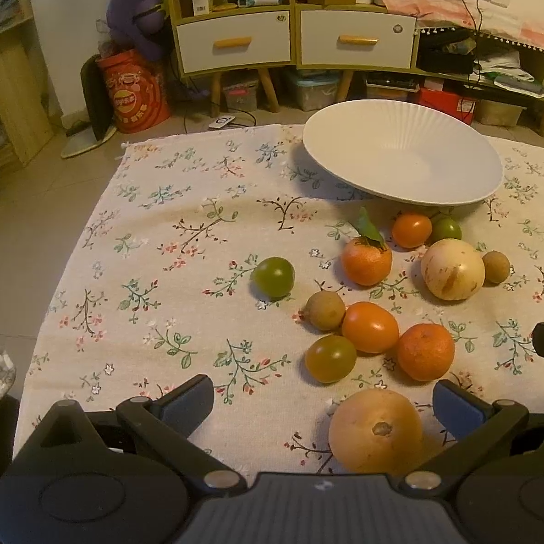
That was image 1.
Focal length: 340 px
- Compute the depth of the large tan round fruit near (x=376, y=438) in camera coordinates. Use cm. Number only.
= 15.8
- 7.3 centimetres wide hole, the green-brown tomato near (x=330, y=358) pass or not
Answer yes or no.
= Yes
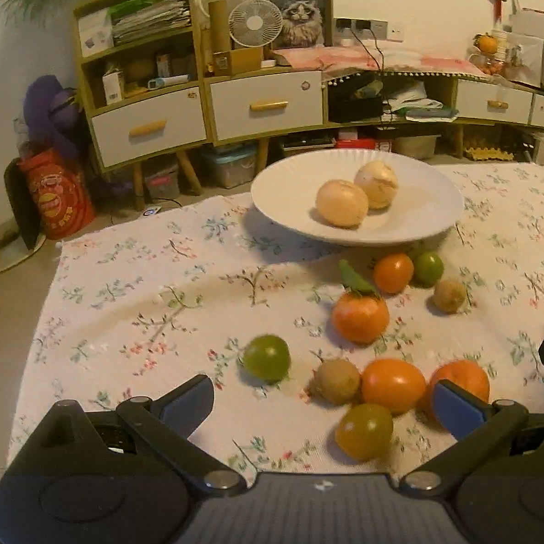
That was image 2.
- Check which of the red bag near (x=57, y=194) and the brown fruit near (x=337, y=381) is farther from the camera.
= red bag
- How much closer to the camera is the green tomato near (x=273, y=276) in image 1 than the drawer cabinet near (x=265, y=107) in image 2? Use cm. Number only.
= 71.4
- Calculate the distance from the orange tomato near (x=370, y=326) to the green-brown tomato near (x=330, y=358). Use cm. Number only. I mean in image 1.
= 3.4
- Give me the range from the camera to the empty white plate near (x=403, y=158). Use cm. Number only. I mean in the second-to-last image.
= 35.4
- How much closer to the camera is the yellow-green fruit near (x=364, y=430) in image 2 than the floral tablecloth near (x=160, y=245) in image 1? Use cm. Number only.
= 11.1
